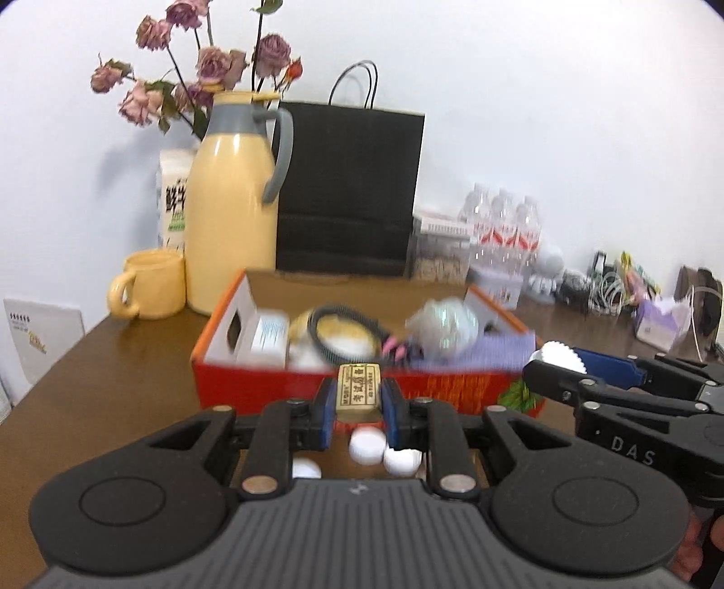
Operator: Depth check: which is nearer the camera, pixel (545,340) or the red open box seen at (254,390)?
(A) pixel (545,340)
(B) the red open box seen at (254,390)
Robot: B
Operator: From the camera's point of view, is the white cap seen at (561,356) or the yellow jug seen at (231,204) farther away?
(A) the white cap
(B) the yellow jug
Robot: B
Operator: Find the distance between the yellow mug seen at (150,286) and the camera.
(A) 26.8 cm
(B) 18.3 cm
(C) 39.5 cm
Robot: C
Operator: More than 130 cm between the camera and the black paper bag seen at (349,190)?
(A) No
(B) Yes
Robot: A
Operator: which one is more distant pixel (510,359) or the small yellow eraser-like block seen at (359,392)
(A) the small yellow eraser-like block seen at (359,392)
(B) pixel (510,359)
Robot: B
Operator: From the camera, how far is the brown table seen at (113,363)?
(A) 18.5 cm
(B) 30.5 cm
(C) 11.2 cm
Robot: B
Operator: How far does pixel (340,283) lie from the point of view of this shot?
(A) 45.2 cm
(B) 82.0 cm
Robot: A
